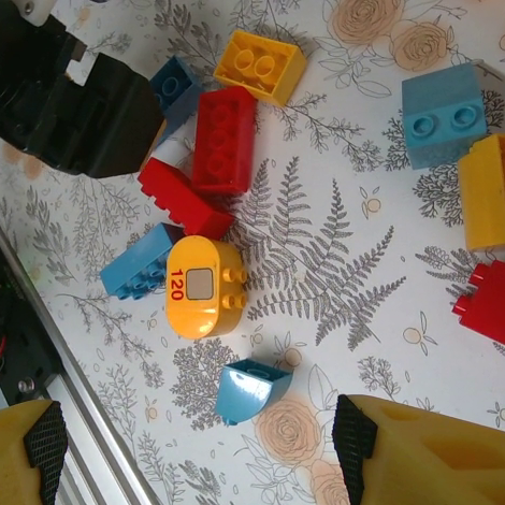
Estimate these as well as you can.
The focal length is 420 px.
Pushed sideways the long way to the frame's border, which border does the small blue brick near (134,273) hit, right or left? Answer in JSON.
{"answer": "right"}
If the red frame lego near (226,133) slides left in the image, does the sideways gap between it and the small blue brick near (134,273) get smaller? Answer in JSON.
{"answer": "yes"}
